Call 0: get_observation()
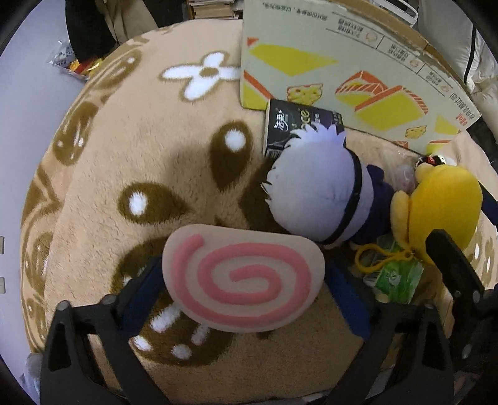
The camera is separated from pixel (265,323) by 7.7 cm.
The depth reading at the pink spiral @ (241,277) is 7.9 cm.
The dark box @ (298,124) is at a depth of 13.0 cm.
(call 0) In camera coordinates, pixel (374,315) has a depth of 5.6 cm.
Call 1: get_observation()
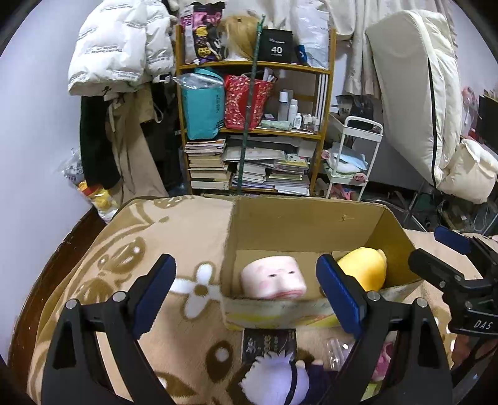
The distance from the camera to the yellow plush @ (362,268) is 21.7 cm.
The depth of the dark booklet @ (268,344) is 17.3 cm.
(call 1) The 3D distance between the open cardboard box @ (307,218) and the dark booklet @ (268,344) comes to 17.8 cm.
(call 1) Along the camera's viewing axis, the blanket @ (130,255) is 28.5 cm out.
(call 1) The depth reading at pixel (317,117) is 87.0 cm.
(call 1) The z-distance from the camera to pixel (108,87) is 46.9 cm.
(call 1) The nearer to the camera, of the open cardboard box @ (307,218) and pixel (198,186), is the open cardboard box @ (307,218).
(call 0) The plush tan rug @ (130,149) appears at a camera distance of 14.4 cm.
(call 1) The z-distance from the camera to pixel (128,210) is 41.3 cm.
